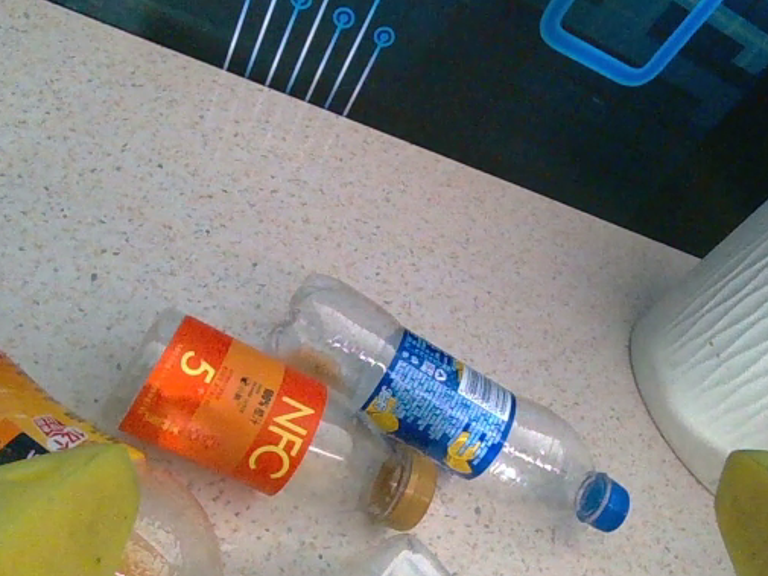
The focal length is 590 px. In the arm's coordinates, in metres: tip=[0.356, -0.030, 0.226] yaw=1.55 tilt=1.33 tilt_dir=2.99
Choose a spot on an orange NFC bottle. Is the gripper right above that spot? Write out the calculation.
Orange NFC bottle: at (234, 405)
Going straight down, the gripper lands: below the image
Error right in the image ≈ -0.009 m
Error up in the image ≈ 0.099 m
Image right, in the arm's axes = (cos(yaw), sin(yaw)) = (cos(1.55), sin(1.55)) = (0.021, 1.000)
Image up, in the arm's axes = (-sin(yaw), cos(yaw)) = (-1.000, 0.021)
Move = error right * image right + error up * image up = -0.009 * (0.021, 1.000) + 0.099 * (-1.000, 0.021) = (-0.099, -0.007) m
Target = tip + move = (0.356, -0.030) + (-0.099, -0.007) = (0.257, -0.037) m
Length of the move = sqrt((-0.099)^2 + (-0.007)^2) = 0.099 m
Lined up (within 0.02 m)? 0.099 >= 0.02, so no
